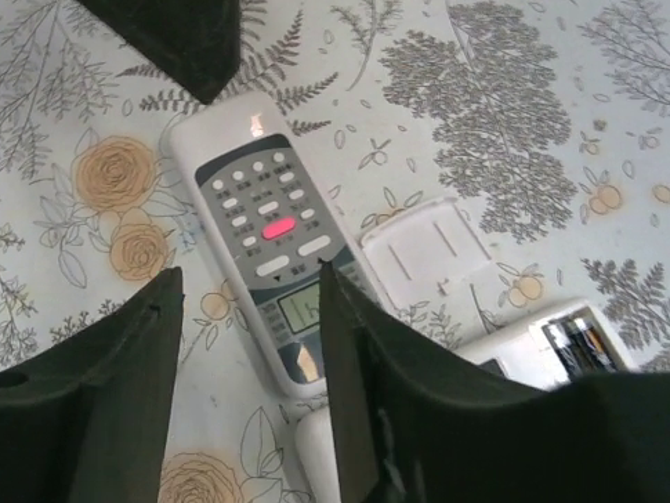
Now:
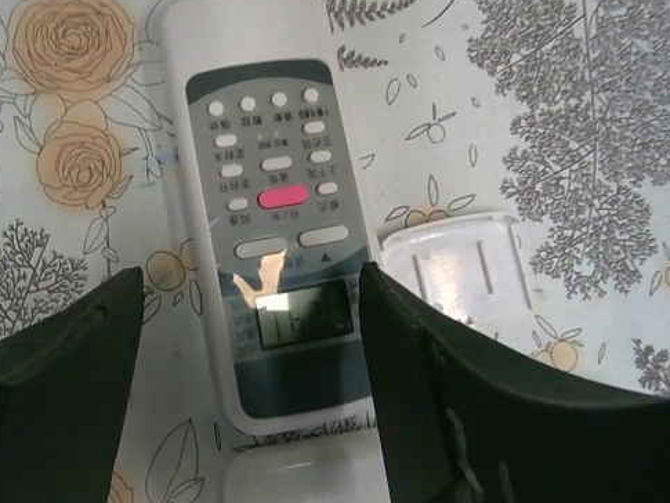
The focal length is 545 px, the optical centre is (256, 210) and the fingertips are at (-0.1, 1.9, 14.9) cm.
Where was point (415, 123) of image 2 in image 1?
[362, 155]
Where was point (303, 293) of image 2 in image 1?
[311, 289]
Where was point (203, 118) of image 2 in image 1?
[211, 193]
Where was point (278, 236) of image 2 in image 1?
[283, 255]
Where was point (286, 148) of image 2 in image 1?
[272, 196]
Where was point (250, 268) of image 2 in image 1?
[270, 281]
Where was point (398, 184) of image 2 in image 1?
[363, 200]
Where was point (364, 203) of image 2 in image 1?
[337, 218]
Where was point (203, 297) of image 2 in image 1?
[245, 314]
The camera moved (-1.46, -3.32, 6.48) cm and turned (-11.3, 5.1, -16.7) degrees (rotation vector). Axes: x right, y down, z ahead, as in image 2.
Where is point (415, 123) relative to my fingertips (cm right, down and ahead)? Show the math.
Same point in image 1: (362, 155)
Lens distortion: small
Corrected for the turn = (362, 155) rotated by (11.3, -5.1, 16.7) degrees = (343, 73)
Parallax in x = 343 - 415 = -72 px
Pixels from centre = 343 - 256 = 87 px
Depth = (focal length * move right - pixels from centre * move ahead) / parallax = (545 * (-1.46) - 87 * 6.48) / (-72) = (-795.7 - 563.76) / (-72) = -1359.46 / (-72) = 18.9 cm
Right of the camera = (x - centre x) * depth / focal length = (415 - 256) * 18.9 / 545 = 5.5 cm
Down from the camera = (y - centre y) * depth / focal length = (123 - 210) * 18.9 / 545 = -3.0 cm
From the fingertips = (right, down, depth) - fingertips = (5.5, -3.0, 18.9) - (-0.1, 1.9, 14.9) = (5.6, -4.9, 4.0) cm
Between the fingers? no
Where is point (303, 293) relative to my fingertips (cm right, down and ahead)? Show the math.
Same point in image 1: (311, 289)
Lens distortion: small
Corrected for the turn = (311, 289) rotated by (11.3, -5.1, 16.7) degrees = (253, 188)
Parallax in y = 188 - 293 = -105 px
Pixels from centre = 188 - 210 = -22 px
Depth = (focal length * move down - pixels from centre * move ahead) / parallax = (545 * (-3.32) - (-22) * 6.48) / (-105) = (-1809.4 - (-142.56)) / (-105) = -1666.84 / (-105) = 15.9 cm
Right of the camera = (x - centre x) * depth / focal length = (303 - 256) * 15.9 / 545 = 1.4 cm
Down from the camera = (y - centre y) * depth / focal length = (293 - 210) * 15.9 / 545 = 2.4 cm
From the fingertips = (right, down, depth) - fingertips = (1.4, 2.4, 15.9) - (-0.1, 1.9, 14.9) = (1.5, 0.5, 1.0) cm
Between the fingers? maybe
